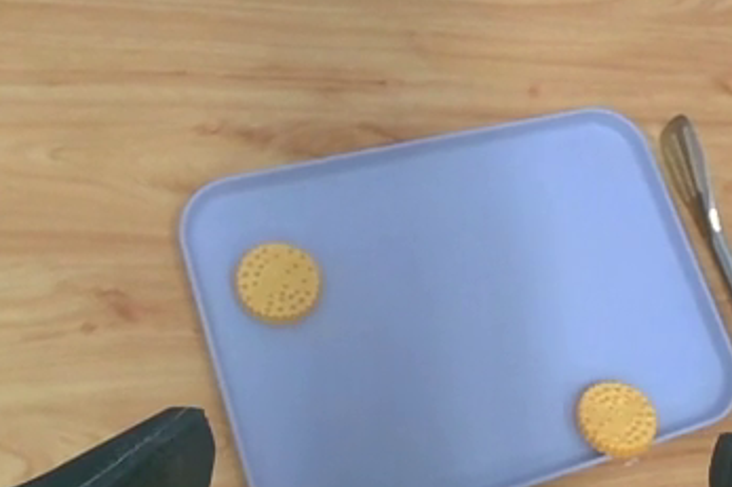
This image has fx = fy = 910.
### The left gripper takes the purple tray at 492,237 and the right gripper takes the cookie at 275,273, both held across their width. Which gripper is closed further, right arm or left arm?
right arm

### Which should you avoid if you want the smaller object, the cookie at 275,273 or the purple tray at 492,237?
the purple tray

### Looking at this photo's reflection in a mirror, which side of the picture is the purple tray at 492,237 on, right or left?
left

